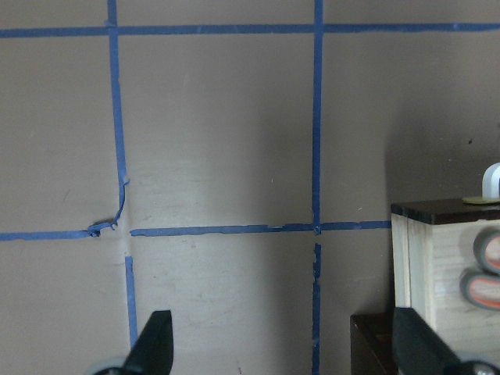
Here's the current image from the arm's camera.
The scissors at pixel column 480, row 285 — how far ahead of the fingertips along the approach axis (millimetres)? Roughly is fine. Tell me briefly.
196 mm forward.

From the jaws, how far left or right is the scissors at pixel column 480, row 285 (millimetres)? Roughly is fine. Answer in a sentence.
It comes to 213 mm to the right.

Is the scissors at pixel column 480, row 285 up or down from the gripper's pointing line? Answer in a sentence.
It's down.

